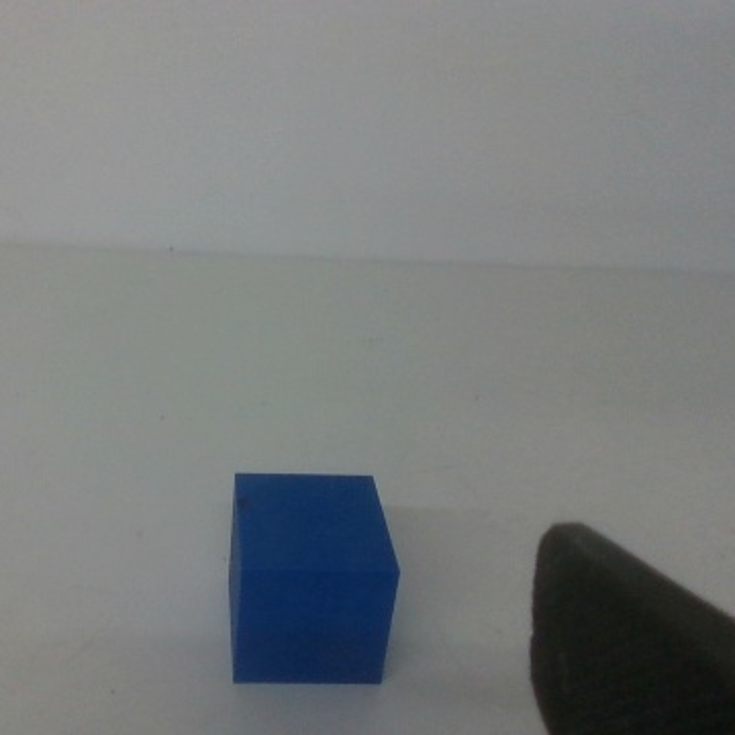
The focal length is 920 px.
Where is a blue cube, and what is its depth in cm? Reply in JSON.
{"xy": [315, 564], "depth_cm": 28.7}
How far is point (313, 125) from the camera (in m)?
0.598
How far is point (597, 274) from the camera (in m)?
0.636
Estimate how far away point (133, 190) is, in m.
0.624
